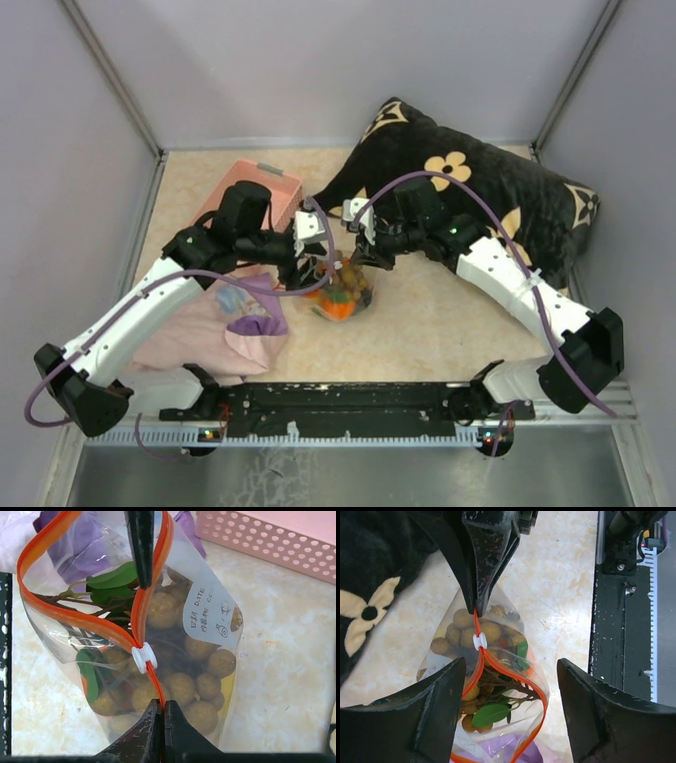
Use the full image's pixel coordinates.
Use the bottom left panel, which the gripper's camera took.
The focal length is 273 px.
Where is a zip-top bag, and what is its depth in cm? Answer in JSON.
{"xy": [210, 615], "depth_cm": 20.4}
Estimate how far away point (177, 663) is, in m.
0.192
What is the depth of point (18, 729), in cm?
34.2
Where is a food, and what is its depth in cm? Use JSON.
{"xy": [190, 685], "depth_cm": 19.7}
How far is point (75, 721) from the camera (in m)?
0.347
